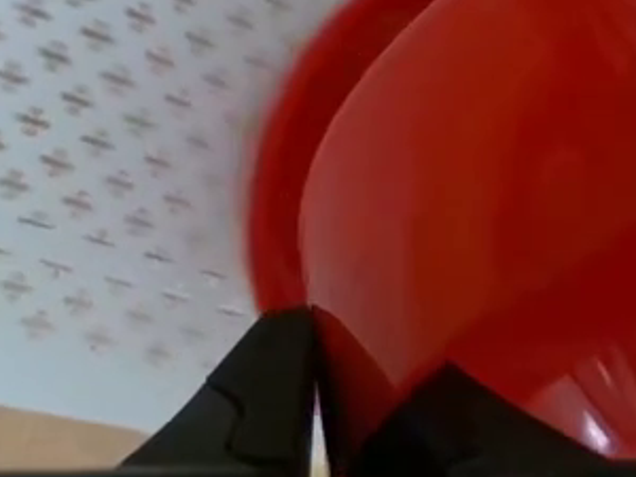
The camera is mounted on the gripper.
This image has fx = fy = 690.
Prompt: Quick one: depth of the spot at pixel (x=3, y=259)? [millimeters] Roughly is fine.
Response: 154

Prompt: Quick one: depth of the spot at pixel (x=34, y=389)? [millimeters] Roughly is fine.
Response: 165

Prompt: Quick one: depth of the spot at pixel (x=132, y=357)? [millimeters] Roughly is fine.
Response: 173

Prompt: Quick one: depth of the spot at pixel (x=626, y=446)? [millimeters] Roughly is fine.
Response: 151

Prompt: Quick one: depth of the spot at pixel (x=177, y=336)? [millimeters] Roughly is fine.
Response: 177

